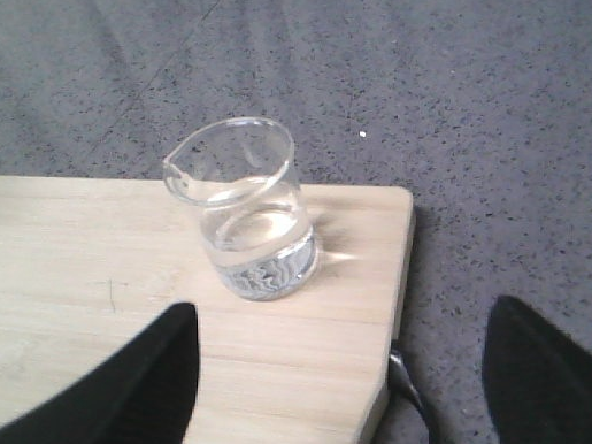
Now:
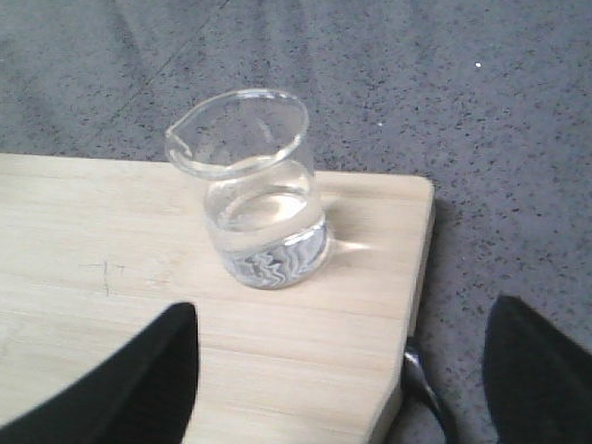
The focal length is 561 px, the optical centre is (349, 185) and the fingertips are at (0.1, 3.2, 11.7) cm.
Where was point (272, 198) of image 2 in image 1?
[264, 216]
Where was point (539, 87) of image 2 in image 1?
[510, 94]
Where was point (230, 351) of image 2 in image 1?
[229, 360]
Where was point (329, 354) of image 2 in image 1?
[320, 360]
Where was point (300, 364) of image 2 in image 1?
[294, 369]
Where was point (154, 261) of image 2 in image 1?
[156, 277]
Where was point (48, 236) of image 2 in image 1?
[54, 256]
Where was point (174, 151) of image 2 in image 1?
[170, 178]
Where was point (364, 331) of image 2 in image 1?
[353, 337]
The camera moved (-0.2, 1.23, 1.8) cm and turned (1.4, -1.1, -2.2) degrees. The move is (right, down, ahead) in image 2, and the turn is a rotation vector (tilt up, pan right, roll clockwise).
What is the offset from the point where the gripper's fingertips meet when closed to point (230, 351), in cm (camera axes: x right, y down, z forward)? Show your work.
In image 1: (229, 360)
Lens distortion: small
Corrected for the turn = (229, 360) rotated by (-1.4, 1.1, 2.2) degrees = (232, 370)
Parallax in y = 370 - 351 = 19 px
Pixels from centre = 370 - 185 = 185 px
Depth = (focal length * move down - pixels from centre * move ahead) / parallax = (561 * 1.23 - 185 * 1.8) / 19 = (690.03 - 333) / 19 = 357.03 / 19 = 18.8 cm
Right of the camera = (x - centre x) * depth / focal length = (230 - 349) * 18.8 / 561 = -4.0 cm
Down from the camera = (y - centre y) * depth / focal length = (351 - 185) * 18.8 / 561 = 5.6 cm
From the fingertips = (right, down, depth) - fingertips = (-4.0, 5.6, 18.8) - (0.1, 3.2, 11.7) = (-4.1, 2.4, 7.1) cm
Between the fingers? no
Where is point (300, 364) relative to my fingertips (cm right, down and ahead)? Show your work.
In image 1: (294, 369)
Lens distortion: small
Corrected for the turn = (294, 369) rotated by (-1.4, 1.1, 2.2) degrees = (297, 382)
Parallax in y = 382 - 364 = 18 px
Pixels from centre = 382 - 185 = 197 px
Depth = (focal length * move down - pixels from centre * move ahead) / parallax = (561 * 1.23 - 197 * 1.8) / 18 = (690.03 - 354.6) / 18 = 335.43 / 18 = 18.6 cm
Right of the camera = (x - centre x) * depth / focal length = (300 - 349) * 18.6 / 561 = -1.6 cm
Down from the camera = (y - centre y) * depth / focal length = (364 - 185) * 18.6 / 561 = 5.9 cm
From the fingertips = (right, down, depth) - fingertips = (-1.6, 5.9, 18.6) - (0.1, 3.2, 11.7) = (-1.7, 2.7, 6.9) cm
Between the fingers? no
